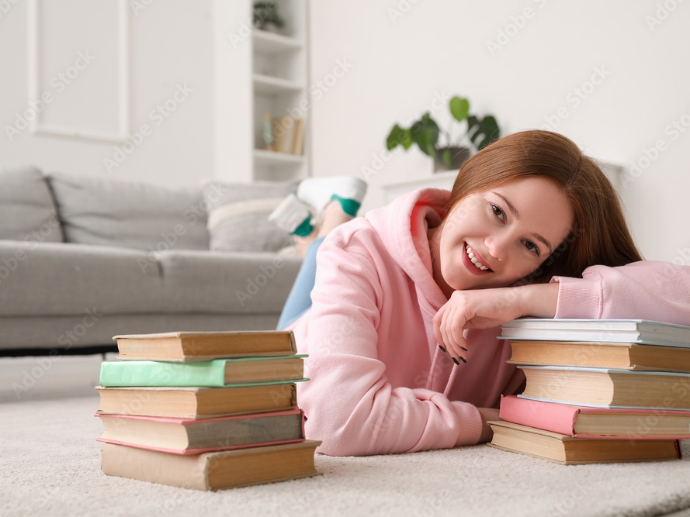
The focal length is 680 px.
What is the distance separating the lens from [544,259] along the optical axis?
1.12 meters

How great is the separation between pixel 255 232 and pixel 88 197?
2.51 ft

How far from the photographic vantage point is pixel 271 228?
3107mm

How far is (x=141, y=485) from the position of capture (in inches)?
33.2

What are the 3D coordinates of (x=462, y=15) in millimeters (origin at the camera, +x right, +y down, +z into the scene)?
(708, -1457, 4059)

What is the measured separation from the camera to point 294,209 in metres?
2.36

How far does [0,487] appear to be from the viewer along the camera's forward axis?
87cm

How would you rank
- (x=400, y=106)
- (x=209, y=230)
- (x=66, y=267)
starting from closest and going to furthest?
(x=66, y=267), (x=209, y=230), (x=400, y=106)

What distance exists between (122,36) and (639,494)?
4.33 metres

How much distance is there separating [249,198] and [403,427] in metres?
2.27

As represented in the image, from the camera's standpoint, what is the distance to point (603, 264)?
3.90 ft

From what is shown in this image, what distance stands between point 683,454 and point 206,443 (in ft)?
2.41

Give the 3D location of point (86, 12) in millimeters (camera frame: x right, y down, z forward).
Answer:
(-1590, -1519, 4189)

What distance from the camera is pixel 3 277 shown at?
2.10 metres

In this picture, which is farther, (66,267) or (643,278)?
(66,267)

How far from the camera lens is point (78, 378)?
307 cm

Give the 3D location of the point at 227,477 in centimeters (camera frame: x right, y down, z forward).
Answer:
(-14, 26, 81)

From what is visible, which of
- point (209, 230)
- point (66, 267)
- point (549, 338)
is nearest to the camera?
point (549, 338)

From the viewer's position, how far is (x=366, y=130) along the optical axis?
4.65 meters

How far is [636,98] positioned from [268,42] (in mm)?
2730

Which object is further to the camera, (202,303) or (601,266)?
(202,303)

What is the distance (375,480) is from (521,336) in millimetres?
345

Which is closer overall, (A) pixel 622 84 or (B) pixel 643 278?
(B) pixel 643 278
